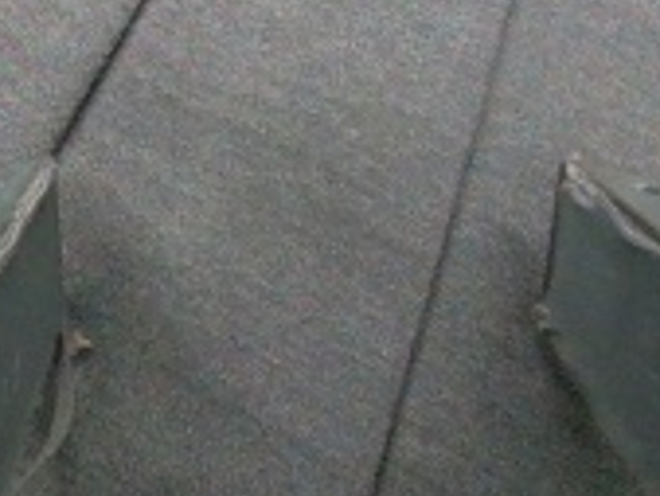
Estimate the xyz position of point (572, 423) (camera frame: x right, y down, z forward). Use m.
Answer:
(0.027, 0.019, 0.101)

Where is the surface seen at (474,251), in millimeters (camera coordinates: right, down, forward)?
(18, 0, 111)

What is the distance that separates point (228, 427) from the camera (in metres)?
0.100

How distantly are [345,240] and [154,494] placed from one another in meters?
0.038

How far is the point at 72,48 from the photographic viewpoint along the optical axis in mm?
115

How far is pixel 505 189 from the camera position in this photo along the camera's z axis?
114mm

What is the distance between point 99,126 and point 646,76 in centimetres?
7.6

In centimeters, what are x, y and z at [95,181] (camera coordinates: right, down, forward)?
(-3.1, -0.9, 10.8)

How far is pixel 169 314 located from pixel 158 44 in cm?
3.9

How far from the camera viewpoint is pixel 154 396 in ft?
0.330

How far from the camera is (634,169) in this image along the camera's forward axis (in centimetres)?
11.5

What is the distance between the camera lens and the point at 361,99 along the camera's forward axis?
0.381 ft

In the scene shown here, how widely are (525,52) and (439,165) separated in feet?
0.074

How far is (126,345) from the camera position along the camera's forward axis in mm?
102

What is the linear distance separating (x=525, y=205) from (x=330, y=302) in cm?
2.9

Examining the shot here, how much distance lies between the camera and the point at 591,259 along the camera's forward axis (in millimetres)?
87

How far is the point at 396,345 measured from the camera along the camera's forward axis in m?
0.104

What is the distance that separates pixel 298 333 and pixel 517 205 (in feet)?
0.109
